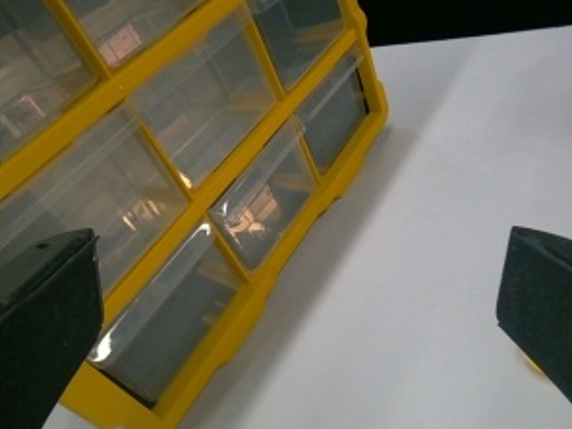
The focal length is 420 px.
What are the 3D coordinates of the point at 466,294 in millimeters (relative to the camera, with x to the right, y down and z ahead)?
(125, 56, 300)

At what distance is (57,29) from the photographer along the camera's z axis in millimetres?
207

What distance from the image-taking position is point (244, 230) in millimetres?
337

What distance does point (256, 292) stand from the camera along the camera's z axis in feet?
1.116

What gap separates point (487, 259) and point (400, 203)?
0.094 metres

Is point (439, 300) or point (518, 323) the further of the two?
point (439, 300)

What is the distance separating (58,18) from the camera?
0.207m

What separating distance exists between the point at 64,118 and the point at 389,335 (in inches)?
9.73

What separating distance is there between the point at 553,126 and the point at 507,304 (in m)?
0.362

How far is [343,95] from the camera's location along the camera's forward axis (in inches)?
16.61

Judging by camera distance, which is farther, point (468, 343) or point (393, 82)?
point (393, 82)

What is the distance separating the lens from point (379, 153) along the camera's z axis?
1.473ft

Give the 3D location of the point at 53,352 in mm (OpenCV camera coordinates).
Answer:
(-40, 24, 69)

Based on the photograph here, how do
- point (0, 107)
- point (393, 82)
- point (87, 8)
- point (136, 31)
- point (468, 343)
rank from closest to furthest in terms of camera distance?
point (0, 107) < point (87, 8) < point (136, 31) < point (468, 343) < point (393, 82)

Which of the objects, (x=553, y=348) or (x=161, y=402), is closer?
(x=553, y=348)

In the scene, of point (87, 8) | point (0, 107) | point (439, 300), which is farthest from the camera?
point (439, 300)

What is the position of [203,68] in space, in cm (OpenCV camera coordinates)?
(-5.6, -9.9, 28.2)

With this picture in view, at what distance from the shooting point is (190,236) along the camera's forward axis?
284mm

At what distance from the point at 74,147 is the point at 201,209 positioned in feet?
0.321

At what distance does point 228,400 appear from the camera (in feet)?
0.998

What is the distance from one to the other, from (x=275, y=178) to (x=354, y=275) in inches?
4.08

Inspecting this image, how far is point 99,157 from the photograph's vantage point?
8.74 inches

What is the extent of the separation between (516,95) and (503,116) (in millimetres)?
36
